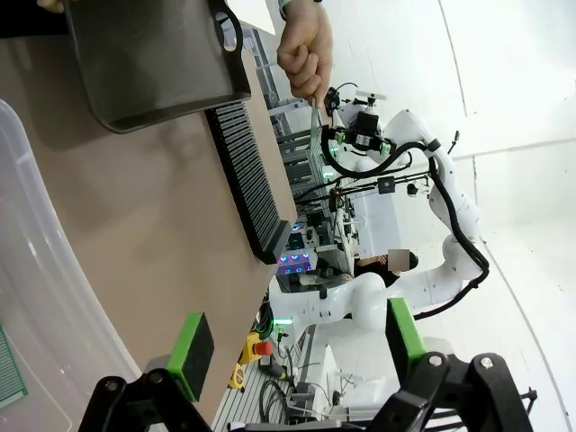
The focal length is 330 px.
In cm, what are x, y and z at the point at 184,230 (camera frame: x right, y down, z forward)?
(-16.2, 1.6, 49.9)

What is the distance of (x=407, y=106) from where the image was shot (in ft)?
12.851

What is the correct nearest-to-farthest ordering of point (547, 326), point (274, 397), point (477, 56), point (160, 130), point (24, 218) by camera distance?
point (24, 218), point (160, 130), point (274, 397), point (547, 326), point (477, 56)

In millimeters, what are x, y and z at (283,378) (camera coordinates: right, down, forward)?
(-13, 555, 1059)

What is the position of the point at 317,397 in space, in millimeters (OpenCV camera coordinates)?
(112, 666, 1106)

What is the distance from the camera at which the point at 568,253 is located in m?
3.341

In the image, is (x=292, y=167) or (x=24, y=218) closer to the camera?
(x=24, y=218)

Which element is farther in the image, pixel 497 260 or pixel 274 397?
pixel 497 260

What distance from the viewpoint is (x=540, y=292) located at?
3.061 meters

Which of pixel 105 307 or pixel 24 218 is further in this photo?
pixel 105 307

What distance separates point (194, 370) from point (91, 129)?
1.106 ft

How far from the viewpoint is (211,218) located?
582 millimetres

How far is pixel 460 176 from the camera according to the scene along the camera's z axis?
421.4 centimetres

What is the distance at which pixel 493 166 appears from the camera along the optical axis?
4040mm

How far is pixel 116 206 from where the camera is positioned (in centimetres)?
36.4

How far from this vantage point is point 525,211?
4234 millimetres

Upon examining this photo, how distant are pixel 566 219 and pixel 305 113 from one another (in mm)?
4538

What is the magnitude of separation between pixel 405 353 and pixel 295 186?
8.479ft

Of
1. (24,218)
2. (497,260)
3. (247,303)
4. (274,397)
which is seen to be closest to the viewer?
(24,218)

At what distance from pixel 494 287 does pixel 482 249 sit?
85.4cm

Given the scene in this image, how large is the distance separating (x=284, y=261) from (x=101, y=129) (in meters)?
2.865

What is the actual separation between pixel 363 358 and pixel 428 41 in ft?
12.971

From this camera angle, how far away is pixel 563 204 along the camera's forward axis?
4.005 metres
